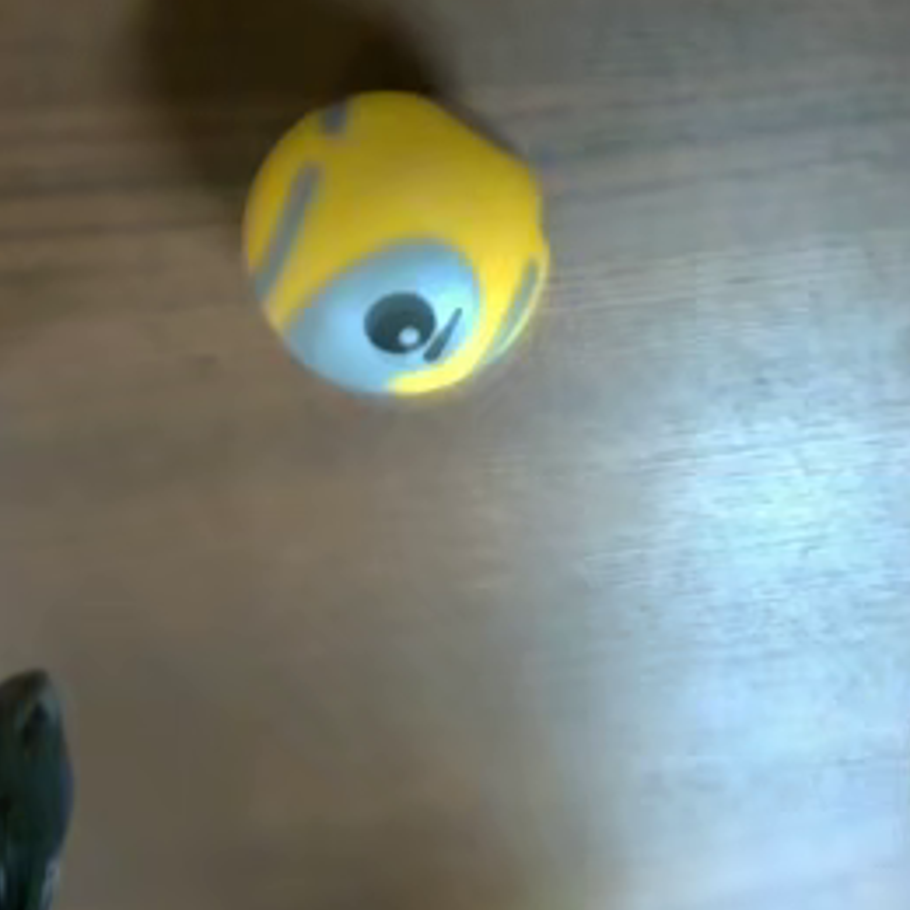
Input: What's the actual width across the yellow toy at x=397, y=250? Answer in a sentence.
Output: From the image, the width of the yellow toy at x=397, y=250 is estimated at 5.6cm.
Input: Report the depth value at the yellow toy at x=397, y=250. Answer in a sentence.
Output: Relative to the camera, the yellow toy at x=397, y=250 sits at a depth of 19.5cm.
